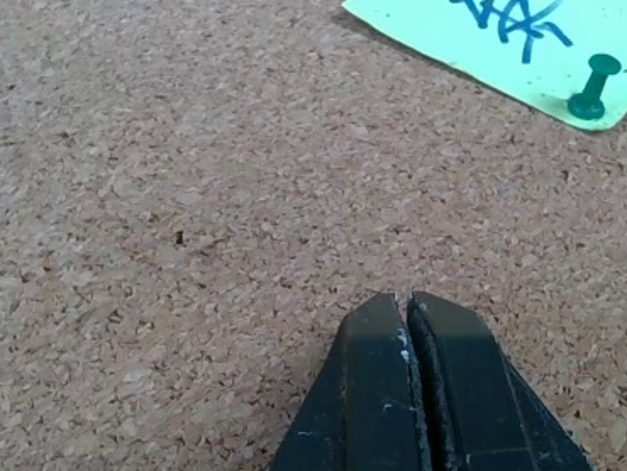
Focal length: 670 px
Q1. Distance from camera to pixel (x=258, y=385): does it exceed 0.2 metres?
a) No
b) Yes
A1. a

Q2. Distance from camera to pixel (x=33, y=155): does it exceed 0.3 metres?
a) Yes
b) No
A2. b

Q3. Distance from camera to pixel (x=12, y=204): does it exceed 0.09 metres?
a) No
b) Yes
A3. b

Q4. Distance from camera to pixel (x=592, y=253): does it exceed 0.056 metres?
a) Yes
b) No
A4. a

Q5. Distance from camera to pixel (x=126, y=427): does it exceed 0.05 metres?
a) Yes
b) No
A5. a

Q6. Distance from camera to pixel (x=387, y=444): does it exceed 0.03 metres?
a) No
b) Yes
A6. b

